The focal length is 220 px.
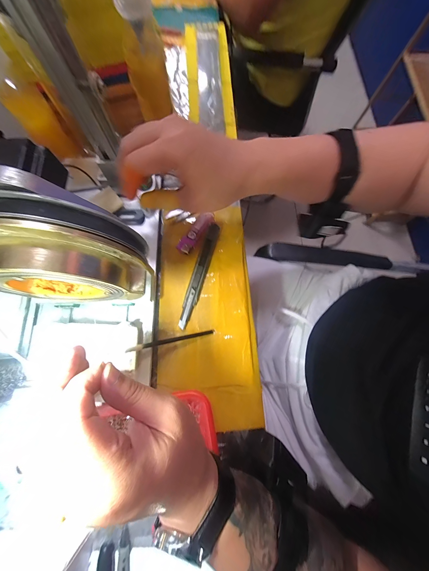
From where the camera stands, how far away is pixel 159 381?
0.917 feet

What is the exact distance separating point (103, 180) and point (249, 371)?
345 mm

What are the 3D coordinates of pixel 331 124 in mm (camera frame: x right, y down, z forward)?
(808, -1111, 1505)

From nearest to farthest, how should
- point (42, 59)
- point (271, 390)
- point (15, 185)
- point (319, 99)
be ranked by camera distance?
point (15, 185) → point (42, 59) → point (271, 390) → point (319, 99)

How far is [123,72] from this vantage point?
324mm

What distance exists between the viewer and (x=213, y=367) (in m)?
0.282

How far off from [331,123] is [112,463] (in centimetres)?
202.2

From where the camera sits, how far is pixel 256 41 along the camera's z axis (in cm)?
64.8

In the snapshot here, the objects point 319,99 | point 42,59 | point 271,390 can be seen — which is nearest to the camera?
point 42,59

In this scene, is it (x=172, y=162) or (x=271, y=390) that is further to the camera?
(x=271, y=390)

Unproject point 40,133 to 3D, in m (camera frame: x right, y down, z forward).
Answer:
(-0.250, -0.219, 0.313)

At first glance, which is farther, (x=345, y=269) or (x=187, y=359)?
(x=345, y=269)

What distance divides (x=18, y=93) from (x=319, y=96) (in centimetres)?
169.1

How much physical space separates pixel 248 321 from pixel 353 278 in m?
0.272

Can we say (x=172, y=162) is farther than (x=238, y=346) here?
No

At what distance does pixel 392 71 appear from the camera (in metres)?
1.021

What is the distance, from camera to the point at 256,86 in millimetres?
731

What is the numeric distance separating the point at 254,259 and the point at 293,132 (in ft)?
2.298

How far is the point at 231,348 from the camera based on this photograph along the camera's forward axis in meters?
0.289

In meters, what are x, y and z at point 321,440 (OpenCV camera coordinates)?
(0.176, 0.257, 0.360)

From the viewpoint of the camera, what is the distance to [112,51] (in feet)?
1.006

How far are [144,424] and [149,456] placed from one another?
0.024m

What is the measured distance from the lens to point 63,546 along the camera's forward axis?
216 mm
